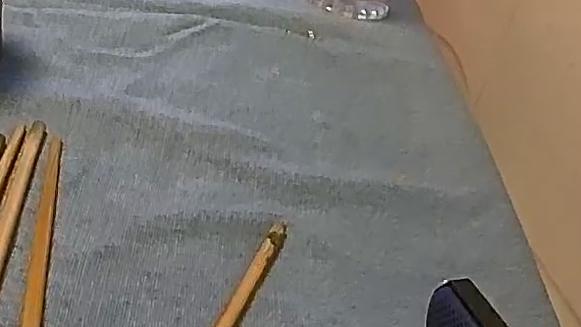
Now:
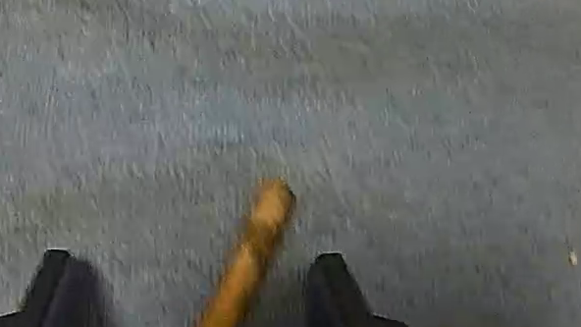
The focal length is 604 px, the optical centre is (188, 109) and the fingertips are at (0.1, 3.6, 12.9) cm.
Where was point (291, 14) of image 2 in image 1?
[301, 174]
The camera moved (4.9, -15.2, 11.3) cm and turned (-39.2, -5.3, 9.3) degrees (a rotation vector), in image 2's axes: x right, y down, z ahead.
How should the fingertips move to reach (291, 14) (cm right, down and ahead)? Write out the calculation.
In image 1: (301, 174)
Lens distortion: small
Corrected for the turn = (301, 174) rotated by (39.2, 5.3, -9.3) degrees = (363, -319)
Shift in y = -319 - 14 = -333 px
Pixels from centre = -319 - 109 = -428 px
Depth = (focal length * move down - pixels from centre * move ahead) / shift = (604 * (-15.2) - (-428) * 11.3) / (-333) = (-9180.8 - (-4836.4)) / (-333) = -4344.4 / (-333) = 13.0 cm
Right of the camera = (x - centre x) * depth / focal length = (291 - 188) * 13.0 / 604 = 2.2 cm
Down from the camera = (y - centre y) * depth / focal length = (14 - 109) * 13.0 / 604 = -2.0 cm
From the fingertips = (right, down, depth) - fingertips = (2.2, -2.0, 13.0) - (0.1, 3.6, 12.9) = (2.1, -5.6, 0.1) cm
Would the fingertips close on that exact spot? no
